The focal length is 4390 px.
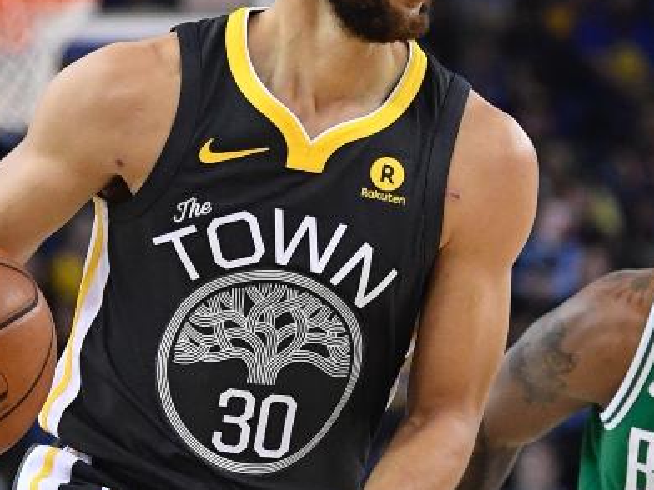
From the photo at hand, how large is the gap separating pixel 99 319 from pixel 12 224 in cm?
26

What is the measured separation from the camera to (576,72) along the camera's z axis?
28163 mm

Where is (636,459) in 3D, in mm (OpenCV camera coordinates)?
(665, 461, 9433)

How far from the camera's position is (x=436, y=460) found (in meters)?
8.04

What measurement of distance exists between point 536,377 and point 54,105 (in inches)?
76.1

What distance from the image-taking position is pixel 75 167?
7.96m

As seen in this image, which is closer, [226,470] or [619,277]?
[226,470]

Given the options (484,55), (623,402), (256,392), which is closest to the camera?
(256,392)

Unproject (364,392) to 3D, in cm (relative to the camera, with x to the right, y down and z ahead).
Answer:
(7, 28, 819)

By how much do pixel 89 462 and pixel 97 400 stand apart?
0.12 m

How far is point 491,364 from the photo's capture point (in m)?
8.34

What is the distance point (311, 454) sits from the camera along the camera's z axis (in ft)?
26.6

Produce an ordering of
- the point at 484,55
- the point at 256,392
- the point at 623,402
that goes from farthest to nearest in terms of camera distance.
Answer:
the point at 484,55 → the point at 623,402 → the point at 256,392

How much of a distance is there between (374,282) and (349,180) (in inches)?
7.7

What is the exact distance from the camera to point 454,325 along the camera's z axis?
821cm

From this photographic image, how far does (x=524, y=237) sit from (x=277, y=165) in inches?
23.1

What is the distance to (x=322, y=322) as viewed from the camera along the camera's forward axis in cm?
800

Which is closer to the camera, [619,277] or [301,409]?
[301,409]

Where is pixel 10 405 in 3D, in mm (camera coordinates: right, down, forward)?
(-573, 292, 7991)

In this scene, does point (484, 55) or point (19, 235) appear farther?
point (484, 55)

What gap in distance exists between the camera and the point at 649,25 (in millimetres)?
29089

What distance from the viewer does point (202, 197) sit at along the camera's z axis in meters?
8.02

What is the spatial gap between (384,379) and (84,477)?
62 centimetres
